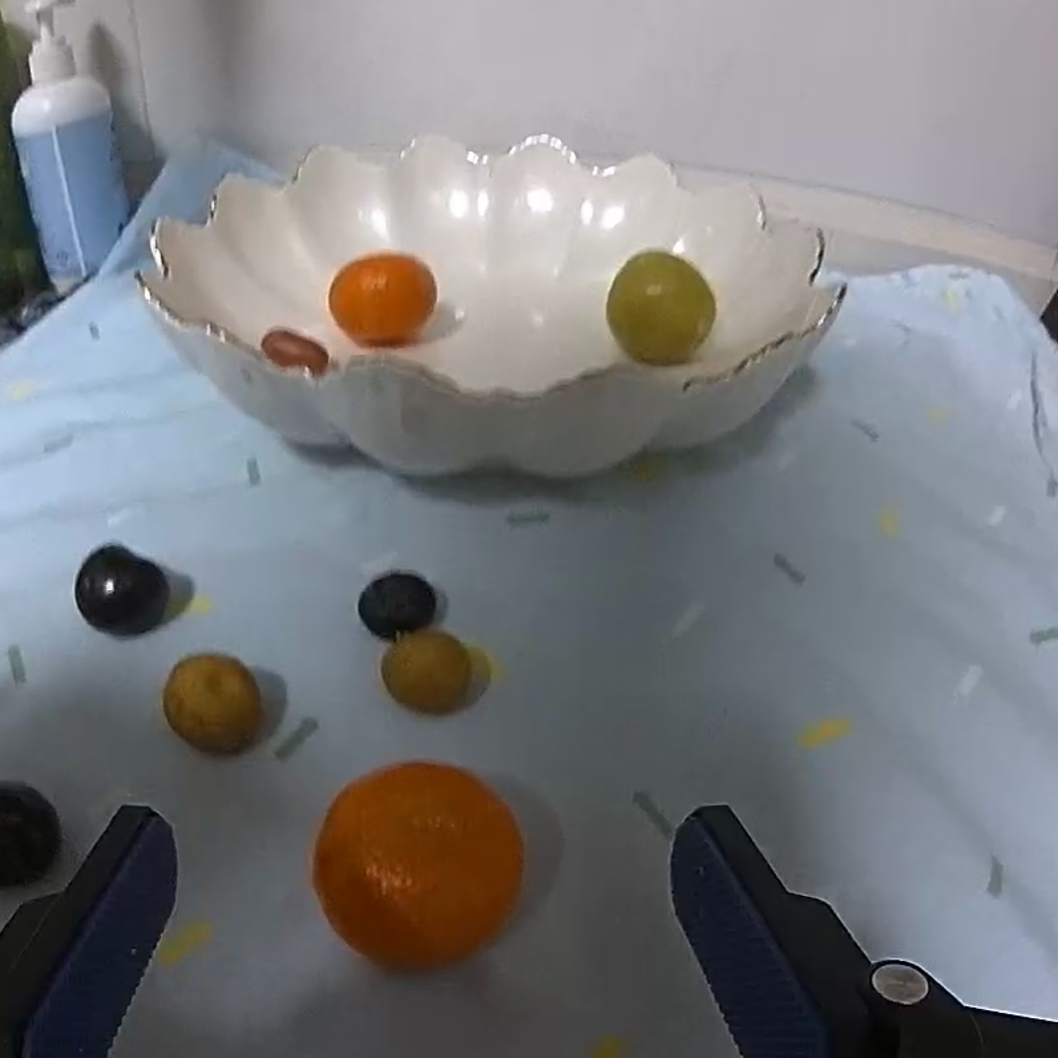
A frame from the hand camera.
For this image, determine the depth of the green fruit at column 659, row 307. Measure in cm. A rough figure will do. ~31 cm.
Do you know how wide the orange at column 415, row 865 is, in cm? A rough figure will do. ~4 cm.
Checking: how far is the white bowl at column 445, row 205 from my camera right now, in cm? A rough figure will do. ~42 cm.
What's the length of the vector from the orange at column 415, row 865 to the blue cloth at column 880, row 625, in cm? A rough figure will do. ~17 cm.
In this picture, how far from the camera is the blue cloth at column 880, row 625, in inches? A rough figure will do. ~9 in.
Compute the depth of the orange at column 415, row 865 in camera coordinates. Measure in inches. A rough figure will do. ~6 in.
